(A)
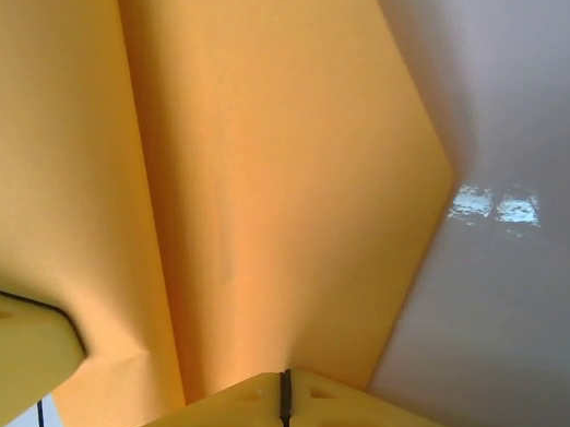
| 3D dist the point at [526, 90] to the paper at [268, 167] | 1.7 inches |
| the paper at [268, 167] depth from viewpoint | 3.2 inches |
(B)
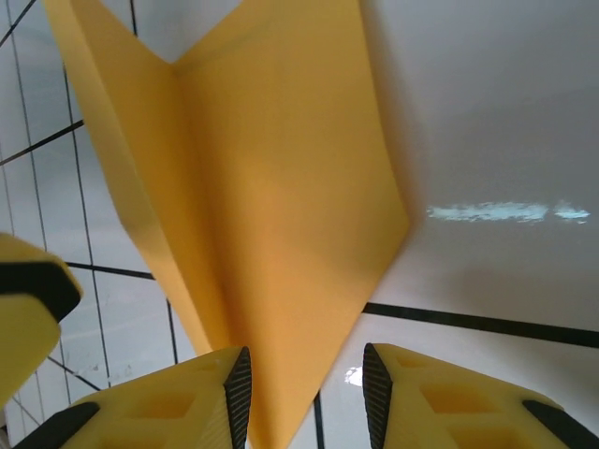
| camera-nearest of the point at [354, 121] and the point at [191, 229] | the point at [354, 121] |
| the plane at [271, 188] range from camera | 5.6 inches |
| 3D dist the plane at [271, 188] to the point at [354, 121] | 1.7 inches |
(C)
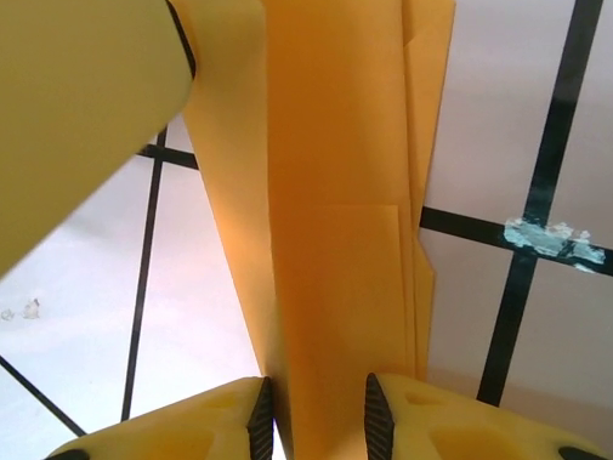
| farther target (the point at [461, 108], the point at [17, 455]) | the point at [17, 455] |
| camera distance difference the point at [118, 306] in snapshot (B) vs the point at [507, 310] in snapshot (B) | 6.0 inches |
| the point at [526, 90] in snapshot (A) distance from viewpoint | 2.5 inches |
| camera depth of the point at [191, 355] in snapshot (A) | 4.1 inches |
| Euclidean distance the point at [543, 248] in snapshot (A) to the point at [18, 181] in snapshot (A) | 3.7 inches |
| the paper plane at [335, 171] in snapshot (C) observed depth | 3.7 inches |
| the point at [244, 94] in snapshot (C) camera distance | 3.7 inches |
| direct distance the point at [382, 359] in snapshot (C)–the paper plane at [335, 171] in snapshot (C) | 1.5 inches |
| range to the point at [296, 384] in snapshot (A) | 3.1 inches |
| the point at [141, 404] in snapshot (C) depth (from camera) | 5.7 inches |
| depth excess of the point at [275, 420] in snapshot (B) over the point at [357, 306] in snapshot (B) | 1.3 inches |
